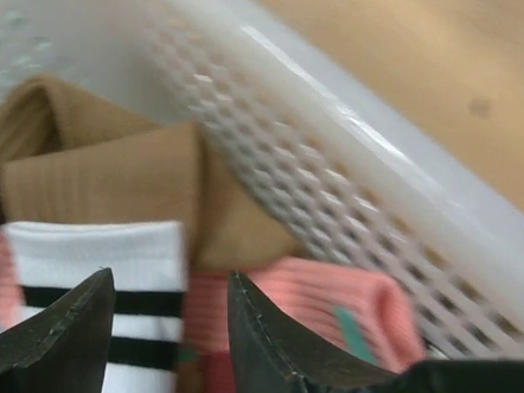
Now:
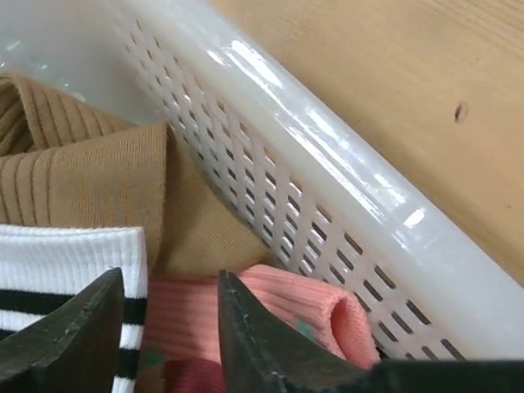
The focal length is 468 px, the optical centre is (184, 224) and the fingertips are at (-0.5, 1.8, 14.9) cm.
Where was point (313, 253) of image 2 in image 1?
[350, 242]
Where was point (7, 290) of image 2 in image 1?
[43, 287]
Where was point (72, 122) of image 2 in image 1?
[103, 123]
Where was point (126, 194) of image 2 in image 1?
[160, 190]
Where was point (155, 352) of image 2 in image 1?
[190, 346]
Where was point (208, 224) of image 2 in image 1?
[238, 221]
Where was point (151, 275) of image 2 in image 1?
[190, 269]
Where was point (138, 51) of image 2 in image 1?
[168, 53]
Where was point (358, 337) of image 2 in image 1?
[400, 321]
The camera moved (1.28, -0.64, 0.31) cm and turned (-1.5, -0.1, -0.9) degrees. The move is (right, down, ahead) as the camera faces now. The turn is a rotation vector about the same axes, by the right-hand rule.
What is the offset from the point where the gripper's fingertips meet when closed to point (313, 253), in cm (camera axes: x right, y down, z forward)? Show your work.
Same point in image 1: (350, 242)
Lens distortion: small
With the camera's turn undone = (350, 242) rotated by (1.5, 0.1, 0.9) degrees = (351, 232)
Shift in x = 351 − 313 = 38 px
Pixels from centre = 351 − 184 = 167 px
Depth = (focal length × move right − pixels from centre × move ahead) ÷ shift = (468 × 1.28 − 167 × 0.31) ÷ 38 = (599.04 − 51.77) ÷ 38 = 547.27 ÷ 38 = 14.4 cm
Right of the camera = (x − centre x) × depth ÷ focal length = (313 − 184) × 14.4 ÷ 468 = 4.0 cm
Down from the camera = (y − centre y) × depth ÷ focal length = (253 − 224) × 14.4 ÷ 468 = 0.9 cm
From the fingertips = (right, down, depth) − fingertips = (4.0, 0.9, 14.4) − (-0.5, 1.8, 14.9) = (4.5, -0.9, -0.5) cm
Between the fingers? maybe
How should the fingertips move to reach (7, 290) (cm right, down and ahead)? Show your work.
Same point in image 1: (43, 287)
Lens distortion: small
With the camera's turn undone = (43, 287) rotated by (1.5, 0.1, 0.9) degrees = (43, 272)
Shift in x = 43 − 7 = 36 px
Pixels from centre = 43 − 184 = -141 px
Depth = (focal length × move right − pixels from centre × move ahead) ÷ shift = (468 × 1.28 − (-141) × 0.31) ÷ 36 = (599.04 − (-43.71)) ÷ 36 = 642.75 ÷ 36 = 17.9 cm
Right of the camera = (x − centre x) × depth ÷ focal length = (7 − 184) × 17.9 ÷ 468 = -6.8 cm
Down from the camera = (y − centre y) × depth ÷ focal length = (290 − 224) × 17.9 ÷ 468 = 2.5 cm
From the fingertips = (right, down, depth) − fingertips = (-6.8, 2.5, 17.9) − (-0.5, 1.8, 14.9) = (-6.3, 0.7, 3.0) cm
Between the fingers? no
